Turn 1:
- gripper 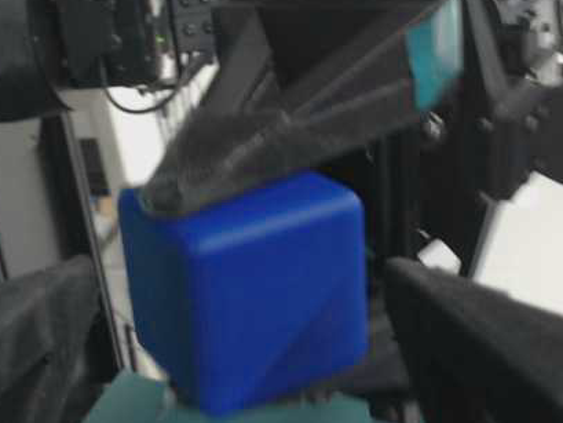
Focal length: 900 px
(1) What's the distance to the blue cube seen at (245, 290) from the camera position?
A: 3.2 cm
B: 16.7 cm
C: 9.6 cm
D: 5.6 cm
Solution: B: 16.7 cm
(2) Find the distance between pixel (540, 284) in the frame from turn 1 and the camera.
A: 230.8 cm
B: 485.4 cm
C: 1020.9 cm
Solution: A: 230.8 cm
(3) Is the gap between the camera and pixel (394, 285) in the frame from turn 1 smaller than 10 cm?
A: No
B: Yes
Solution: A: No
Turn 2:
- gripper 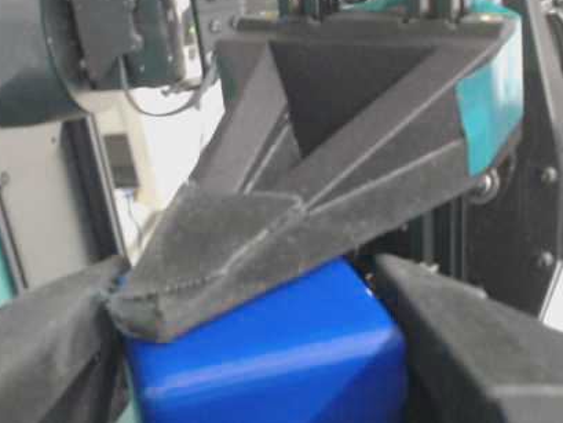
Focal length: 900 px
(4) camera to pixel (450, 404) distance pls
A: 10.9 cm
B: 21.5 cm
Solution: A: 10.9 cm
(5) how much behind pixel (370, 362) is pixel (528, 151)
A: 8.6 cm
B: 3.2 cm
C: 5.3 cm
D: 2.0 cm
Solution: A: 8.6 cm
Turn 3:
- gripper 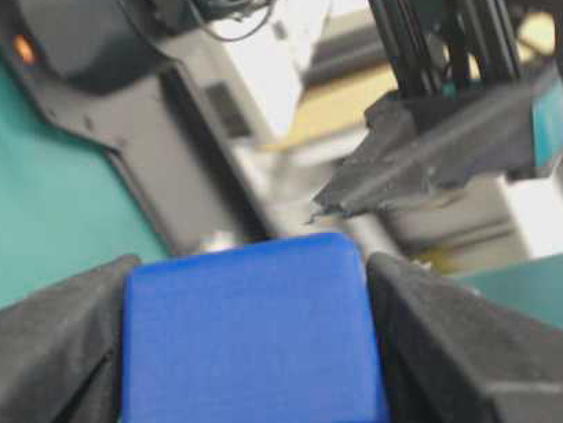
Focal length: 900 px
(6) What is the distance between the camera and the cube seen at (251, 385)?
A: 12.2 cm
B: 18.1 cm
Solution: A: 12.2 cm
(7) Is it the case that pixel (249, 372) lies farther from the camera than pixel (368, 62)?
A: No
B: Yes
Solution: A: No
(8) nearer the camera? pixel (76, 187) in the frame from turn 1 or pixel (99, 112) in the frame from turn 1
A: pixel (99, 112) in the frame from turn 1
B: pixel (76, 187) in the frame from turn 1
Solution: B: pixel (76, 187) in the frame from turn 1
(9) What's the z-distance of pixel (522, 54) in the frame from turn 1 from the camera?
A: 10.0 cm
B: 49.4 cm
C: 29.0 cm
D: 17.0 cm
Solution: C: 29.0 cm
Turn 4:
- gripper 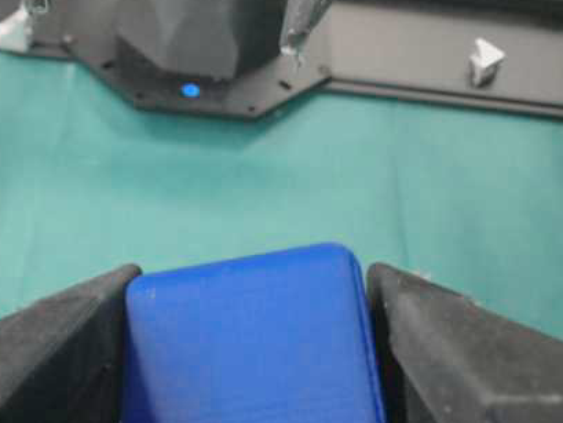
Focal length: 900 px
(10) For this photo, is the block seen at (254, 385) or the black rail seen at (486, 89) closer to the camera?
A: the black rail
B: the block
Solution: B: the block
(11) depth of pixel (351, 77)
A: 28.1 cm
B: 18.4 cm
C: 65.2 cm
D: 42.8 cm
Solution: C: 65.2 cm
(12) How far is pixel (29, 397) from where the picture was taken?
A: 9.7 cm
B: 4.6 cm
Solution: A: 9.7 cm
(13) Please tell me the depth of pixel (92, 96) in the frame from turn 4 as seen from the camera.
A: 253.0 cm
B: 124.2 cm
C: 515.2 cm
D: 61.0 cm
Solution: D: 61.0 cm
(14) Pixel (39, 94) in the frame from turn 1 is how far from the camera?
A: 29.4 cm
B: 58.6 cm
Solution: B: 58.6 cm
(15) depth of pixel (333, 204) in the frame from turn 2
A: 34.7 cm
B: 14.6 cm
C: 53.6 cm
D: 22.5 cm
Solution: B: 14.6 cm
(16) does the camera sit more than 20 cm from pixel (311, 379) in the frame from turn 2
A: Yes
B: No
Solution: B: No
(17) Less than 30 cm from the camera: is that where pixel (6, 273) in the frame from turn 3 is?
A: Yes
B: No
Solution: B: No
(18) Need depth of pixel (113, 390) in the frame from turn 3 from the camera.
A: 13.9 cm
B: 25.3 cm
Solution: A: 13.9 cm
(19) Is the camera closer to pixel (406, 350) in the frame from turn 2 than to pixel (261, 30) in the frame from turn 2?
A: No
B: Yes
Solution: B: Yes
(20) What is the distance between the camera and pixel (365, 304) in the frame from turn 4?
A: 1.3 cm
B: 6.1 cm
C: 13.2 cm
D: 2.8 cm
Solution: C: 13.2 cm
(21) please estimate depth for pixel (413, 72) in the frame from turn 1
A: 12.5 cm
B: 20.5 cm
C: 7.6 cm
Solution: B: 20.5 cm
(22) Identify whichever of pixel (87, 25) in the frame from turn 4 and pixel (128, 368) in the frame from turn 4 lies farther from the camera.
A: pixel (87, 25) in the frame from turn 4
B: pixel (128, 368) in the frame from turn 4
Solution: A: pixel (87, 25) in the frame from turn 4
